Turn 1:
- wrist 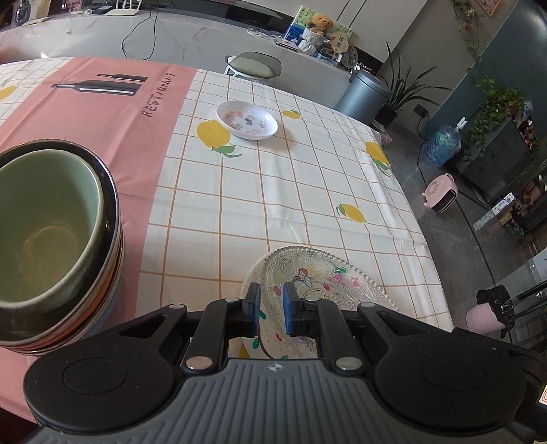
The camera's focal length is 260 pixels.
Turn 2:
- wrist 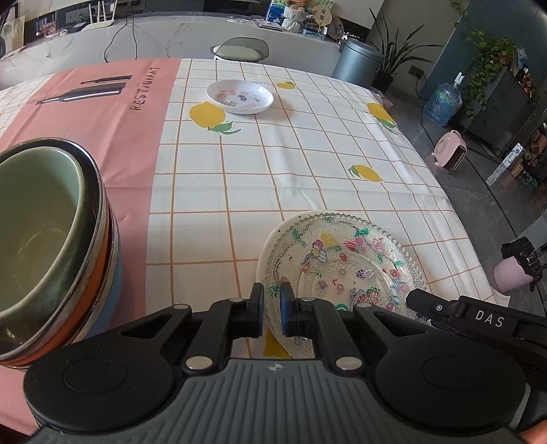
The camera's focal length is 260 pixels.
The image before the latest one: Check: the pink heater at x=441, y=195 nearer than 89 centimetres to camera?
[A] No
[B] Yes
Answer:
[A]
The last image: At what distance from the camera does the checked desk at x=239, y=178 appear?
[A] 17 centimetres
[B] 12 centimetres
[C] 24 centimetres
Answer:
[C]
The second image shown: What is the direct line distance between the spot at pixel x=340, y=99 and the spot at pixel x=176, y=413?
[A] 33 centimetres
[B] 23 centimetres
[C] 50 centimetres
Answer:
[C]
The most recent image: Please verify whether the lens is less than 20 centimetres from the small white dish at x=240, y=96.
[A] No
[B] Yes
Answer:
[A]
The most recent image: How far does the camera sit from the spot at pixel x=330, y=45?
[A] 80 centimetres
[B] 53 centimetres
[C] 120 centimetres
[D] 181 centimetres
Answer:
[C]
